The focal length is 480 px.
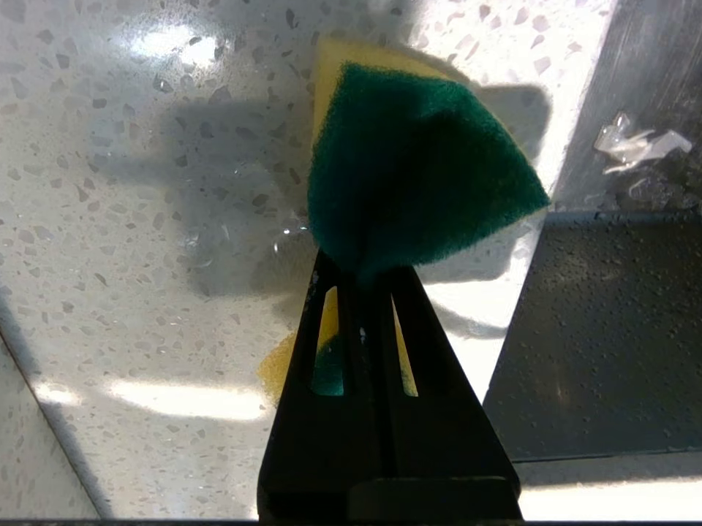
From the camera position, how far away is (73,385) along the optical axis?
0.166m

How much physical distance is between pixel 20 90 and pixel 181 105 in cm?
3.8

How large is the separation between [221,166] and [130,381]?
90 mm

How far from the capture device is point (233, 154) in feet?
0.412

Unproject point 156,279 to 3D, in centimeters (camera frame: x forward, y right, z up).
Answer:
(14.4, -6.0, -0.5)

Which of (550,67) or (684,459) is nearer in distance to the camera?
(550,67)

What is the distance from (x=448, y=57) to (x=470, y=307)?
0.074 metres

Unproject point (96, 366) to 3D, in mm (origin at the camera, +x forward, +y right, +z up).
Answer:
(161, -89, -36)

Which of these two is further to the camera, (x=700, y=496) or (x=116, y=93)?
(x=700, y=496)

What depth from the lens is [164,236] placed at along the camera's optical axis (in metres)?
0.136

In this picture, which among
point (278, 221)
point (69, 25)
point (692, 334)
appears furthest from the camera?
point (692, 334)

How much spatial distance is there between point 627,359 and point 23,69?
32.1 cm

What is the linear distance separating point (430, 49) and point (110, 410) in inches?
6.44

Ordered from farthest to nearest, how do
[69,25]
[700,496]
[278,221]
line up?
[700,496]
[278,221]
[69,25]

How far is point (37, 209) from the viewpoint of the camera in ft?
0.415

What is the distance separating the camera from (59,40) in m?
0.105

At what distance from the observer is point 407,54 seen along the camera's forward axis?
0.109 metres

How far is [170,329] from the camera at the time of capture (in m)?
0.154

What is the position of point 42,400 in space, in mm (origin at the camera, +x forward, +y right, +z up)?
(168, -114, -51)

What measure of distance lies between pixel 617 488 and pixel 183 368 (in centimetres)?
21.2

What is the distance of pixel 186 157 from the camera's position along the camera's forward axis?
12.4 cm

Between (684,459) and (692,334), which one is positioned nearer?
(684,459)

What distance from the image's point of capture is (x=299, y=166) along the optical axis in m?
0.129
